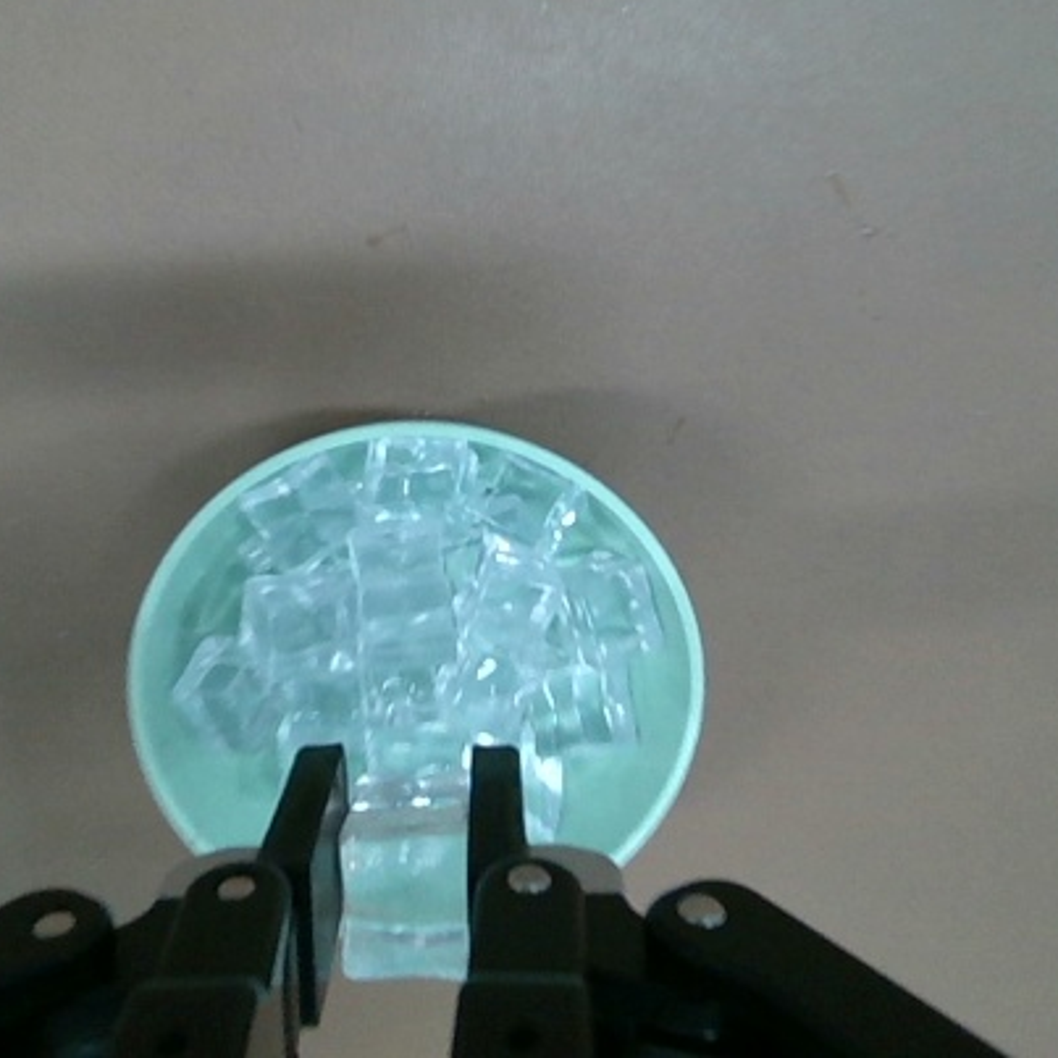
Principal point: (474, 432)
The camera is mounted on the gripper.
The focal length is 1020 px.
Q: Roughly where is the ice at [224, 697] relative to the camera, in millimeters? Use x forward, y left, z up for the axes and give x, y, z.
A: (250, 61, -65)
